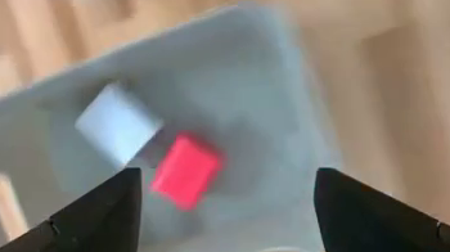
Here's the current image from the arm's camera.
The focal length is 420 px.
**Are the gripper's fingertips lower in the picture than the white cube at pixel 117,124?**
yes

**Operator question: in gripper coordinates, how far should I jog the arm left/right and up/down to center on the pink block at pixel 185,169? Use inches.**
left 0.8 in, down 2.8 in

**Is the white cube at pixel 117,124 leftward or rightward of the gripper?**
left

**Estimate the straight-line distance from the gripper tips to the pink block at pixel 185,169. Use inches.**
~6.6 in

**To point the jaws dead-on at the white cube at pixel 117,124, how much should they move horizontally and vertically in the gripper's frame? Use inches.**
left 2.5 in, down 1.6 in

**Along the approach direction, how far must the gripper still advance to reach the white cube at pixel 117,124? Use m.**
~0.158 m

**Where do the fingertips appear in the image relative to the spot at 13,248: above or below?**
above

